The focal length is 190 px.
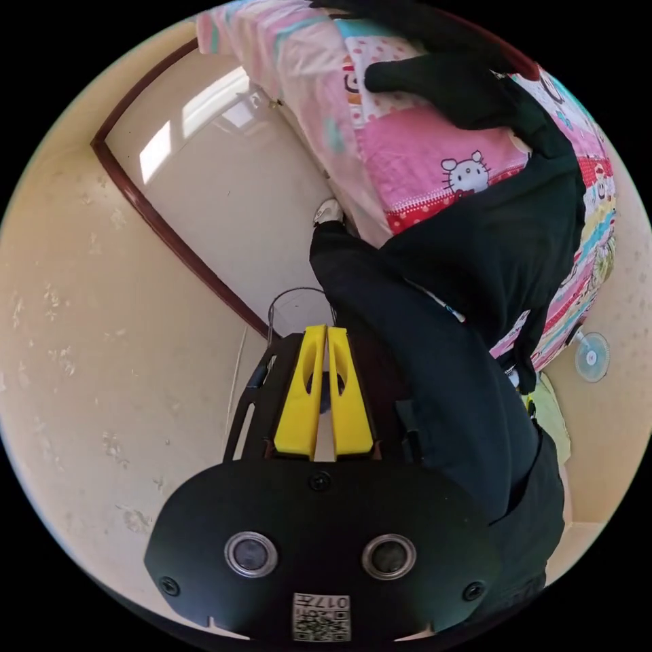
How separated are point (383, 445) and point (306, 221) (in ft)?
2.32

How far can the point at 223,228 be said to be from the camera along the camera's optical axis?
579 mm

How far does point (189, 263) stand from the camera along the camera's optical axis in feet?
1.94

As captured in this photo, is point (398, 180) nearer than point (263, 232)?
Yes

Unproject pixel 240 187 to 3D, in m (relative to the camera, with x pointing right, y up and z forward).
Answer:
(-0.300, 0.480, 0.485)

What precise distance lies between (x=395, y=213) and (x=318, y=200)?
494mm

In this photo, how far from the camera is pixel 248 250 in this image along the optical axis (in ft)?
2.16

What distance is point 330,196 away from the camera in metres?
0.55

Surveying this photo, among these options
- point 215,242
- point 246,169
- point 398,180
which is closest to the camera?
point 398,180

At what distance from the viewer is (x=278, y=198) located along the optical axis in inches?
21.10

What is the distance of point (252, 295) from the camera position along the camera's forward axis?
81.1 cm

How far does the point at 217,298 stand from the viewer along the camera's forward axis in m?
0.70

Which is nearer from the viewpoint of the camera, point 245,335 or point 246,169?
point 246,169

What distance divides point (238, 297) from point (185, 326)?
322 millimetres

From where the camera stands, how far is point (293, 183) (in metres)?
0.50

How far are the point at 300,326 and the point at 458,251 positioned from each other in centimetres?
85.8

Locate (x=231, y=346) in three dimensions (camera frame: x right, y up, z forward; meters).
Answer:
(-0.384, -0.057, 0.682)

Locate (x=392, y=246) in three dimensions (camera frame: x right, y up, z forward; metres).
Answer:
(0.081, 0.109, 0.224)

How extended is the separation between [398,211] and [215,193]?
64.8 centimetres

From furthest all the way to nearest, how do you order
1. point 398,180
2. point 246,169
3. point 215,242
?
point 215,242 → point 246,169 → point 398,180

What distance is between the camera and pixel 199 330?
0.57 metres

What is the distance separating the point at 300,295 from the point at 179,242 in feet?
1.86

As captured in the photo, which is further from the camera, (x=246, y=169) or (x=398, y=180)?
(x=246, y=169)
